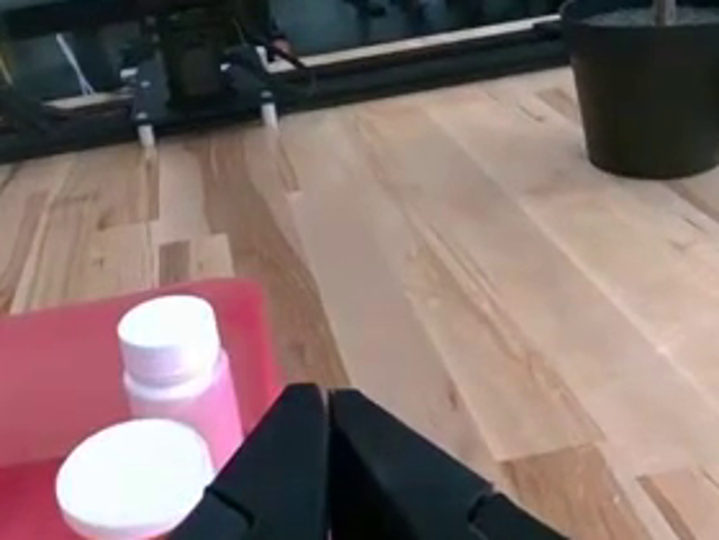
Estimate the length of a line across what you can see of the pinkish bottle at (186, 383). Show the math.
Physical size: about 3.9 cm
Endpoints: (128, 395), (229, 375)
Apparent size = sqrt((229 - 128)^2 + (395 - 375)^2) = 103 px
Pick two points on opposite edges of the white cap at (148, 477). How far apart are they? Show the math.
Physical size: about 4.4 cm
Endpoints: (60, 507), (208, 457)
Apparent size = sqrt((208 - 60)^2 + (507 - 457)^2) = 156 px
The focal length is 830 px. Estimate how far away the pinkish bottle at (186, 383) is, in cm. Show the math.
Distance = focal length * physical size / apparent size = 830 * 3.9 / 103 = 31.4 cm
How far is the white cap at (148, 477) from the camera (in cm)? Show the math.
Distance = focal length * physical size / apparent size = 830 * 4.4 / 156 = 23.4 cm
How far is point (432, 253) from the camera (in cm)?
48.1
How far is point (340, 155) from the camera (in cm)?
64.7
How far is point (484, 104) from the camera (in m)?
0.700
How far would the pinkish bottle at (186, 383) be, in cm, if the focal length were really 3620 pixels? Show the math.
Distance = focal length * physical size / apparent size = 3620 * 3.9 / 103 = 137.1 cm
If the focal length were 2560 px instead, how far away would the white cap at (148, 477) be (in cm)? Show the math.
Distance = focal length * physical size / apparent size = 2560 * 4.4 / 156 = 72.2 cm
